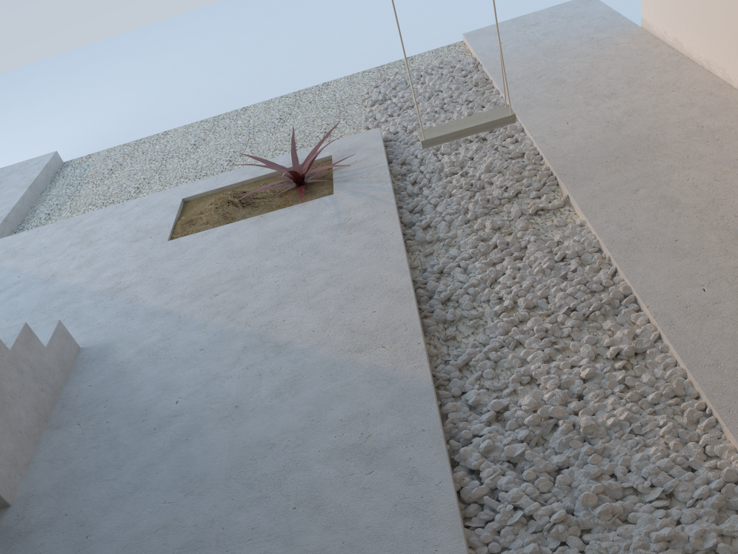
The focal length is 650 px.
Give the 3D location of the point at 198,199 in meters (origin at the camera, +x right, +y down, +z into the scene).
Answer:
(-1.11, -0.50, 4.32)

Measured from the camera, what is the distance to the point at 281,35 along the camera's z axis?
1045 cm

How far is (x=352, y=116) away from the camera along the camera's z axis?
501 cm

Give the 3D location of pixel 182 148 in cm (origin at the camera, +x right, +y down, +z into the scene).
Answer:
(-152, -104, 548)

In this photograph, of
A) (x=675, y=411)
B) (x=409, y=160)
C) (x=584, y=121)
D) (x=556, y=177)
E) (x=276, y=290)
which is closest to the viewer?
(x=675, y=411)

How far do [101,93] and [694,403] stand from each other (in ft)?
34.9

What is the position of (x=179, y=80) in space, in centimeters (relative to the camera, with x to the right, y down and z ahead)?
(-279, -288, 1000)

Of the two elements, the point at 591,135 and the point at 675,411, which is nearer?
the point at 675,411

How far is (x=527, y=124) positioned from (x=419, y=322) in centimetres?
186

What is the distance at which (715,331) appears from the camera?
224 cm

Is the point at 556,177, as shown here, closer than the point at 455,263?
No

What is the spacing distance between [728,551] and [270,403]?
1568 mm

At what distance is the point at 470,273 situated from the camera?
3000mm

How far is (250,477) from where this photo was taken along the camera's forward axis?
2.19 meters

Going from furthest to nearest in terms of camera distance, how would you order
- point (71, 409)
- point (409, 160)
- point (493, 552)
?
1. point (409, 160)
2. point (71, 409)
3. point (493, 552)

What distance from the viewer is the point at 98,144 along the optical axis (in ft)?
27.9

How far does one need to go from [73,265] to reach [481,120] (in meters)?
2.52

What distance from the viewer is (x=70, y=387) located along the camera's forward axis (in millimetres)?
2921

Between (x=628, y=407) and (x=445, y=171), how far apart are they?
6.69ft

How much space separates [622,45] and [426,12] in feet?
17.0

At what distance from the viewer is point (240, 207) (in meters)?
3.98

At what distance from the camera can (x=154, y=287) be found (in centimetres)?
346

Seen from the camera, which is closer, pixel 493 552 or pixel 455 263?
pixel 493 552
